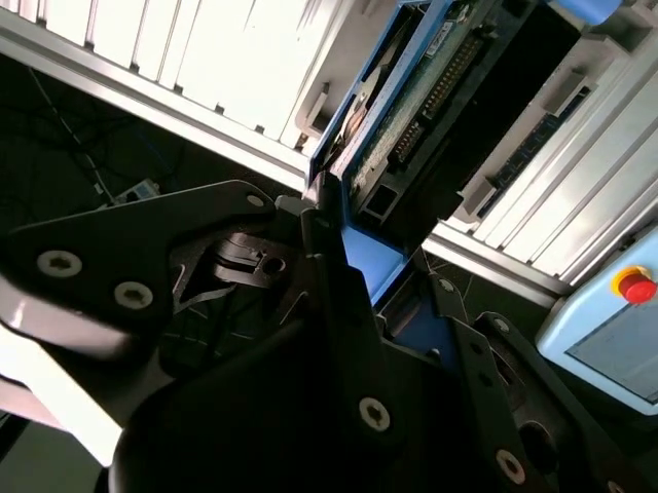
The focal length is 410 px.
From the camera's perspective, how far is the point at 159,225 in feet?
0.28

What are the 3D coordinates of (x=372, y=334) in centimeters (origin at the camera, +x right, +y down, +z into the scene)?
(0.9, 1.8, 8.2)

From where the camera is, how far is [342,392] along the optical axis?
2.59 inches

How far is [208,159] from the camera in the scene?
1257 mm

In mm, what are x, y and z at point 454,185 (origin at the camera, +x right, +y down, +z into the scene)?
(39, -18, 124)

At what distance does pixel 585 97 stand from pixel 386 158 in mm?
289

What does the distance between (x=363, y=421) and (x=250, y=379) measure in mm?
20

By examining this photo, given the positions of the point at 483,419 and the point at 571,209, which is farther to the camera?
the point at 571,209

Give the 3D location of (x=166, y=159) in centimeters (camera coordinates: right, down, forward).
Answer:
(-50.3, -26.4, 126.0)

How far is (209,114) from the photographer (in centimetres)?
37.3

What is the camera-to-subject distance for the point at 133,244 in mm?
77

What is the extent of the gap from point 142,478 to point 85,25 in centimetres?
40.0

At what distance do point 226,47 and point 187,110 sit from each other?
0.221 feet

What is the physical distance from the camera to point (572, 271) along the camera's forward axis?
17.62 inches

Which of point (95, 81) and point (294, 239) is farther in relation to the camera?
point (95, 81)

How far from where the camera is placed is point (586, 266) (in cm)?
44.4

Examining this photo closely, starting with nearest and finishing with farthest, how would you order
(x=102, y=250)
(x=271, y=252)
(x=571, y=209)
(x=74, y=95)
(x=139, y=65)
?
(x=102, y=250), (x=271, y=252), (x=139, y=65), (x=571, y=209), (x=74, y=95)

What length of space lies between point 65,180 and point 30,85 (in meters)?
0.29

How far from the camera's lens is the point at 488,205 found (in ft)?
1.24

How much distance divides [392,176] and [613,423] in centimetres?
220.3

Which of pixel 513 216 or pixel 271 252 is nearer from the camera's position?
pixel 271 252

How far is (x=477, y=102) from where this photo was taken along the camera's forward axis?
0.11 m

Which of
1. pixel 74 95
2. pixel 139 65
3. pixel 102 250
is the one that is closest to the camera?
pixel 102 250
